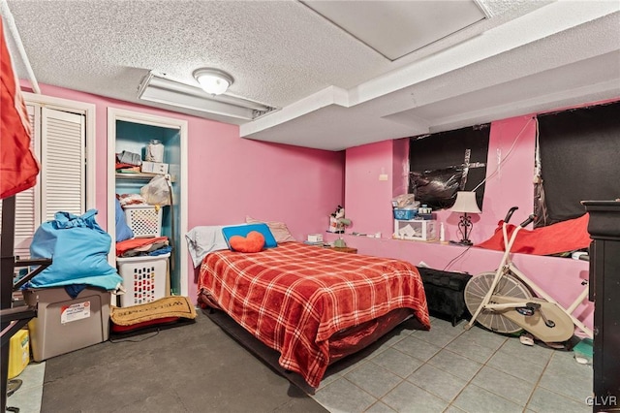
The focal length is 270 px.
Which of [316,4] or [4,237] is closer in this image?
[4,237]

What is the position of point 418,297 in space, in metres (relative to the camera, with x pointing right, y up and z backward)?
(1.01, -0.85, -2.57)

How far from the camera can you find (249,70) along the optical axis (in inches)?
88.7

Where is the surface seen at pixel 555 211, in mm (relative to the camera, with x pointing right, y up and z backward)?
(2579, -56, -2881)

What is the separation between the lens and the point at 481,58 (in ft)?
5.89

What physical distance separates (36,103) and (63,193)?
2.69 ft

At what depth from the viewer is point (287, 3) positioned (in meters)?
1.49

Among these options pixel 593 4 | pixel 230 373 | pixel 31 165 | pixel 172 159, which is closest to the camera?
pixel 31 165

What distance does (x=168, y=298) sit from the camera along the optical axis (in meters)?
3.02

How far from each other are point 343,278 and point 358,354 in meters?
0.71

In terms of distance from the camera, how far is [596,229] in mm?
584

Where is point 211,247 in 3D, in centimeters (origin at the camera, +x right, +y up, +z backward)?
(-117, -49, -326)

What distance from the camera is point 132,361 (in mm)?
2156

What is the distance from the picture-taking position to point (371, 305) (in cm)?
214

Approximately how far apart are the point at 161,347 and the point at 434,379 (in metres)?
2.21

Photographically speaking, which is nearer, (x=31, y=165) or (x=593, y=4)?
(x=31, y=165)

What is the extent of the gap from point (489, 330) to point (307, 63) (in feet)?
9.81

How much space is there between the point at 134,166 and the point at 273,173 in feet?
5.88

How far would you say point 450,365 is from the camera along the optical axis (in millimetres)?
2119

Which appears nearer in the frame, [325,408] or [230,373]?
[325,408]

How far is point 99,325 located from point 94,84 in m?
2.18

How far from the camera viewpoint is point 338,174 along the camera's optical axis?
5.11 metres

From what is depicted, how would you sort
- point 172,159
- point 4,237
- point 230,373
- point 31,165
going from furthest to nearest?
point 172,159
point 230,373
point 4,237
point 31,165
